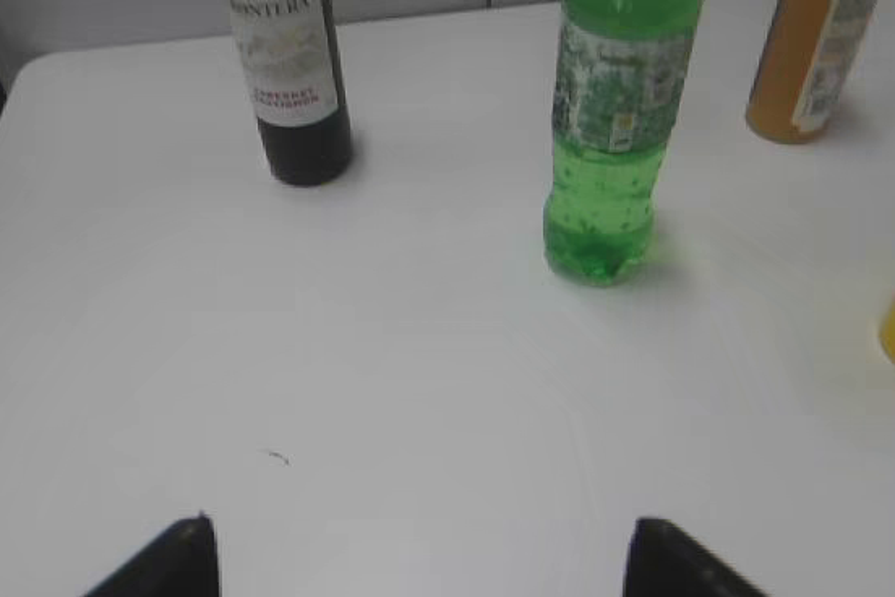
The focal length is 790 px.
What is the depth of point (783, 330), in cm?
44.2
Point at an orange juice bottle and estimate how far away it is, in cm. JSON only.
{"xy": [814, 36], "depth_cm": 48.3}
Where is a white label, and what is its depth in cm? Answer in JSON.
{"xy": [281, 33], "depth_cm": 45.9}
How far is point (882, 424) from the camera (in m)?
0.401
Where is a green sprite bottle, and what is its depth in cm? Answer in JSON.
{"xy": [623, 52], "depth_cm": 35.5}
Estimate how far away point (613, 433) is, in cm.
40.8
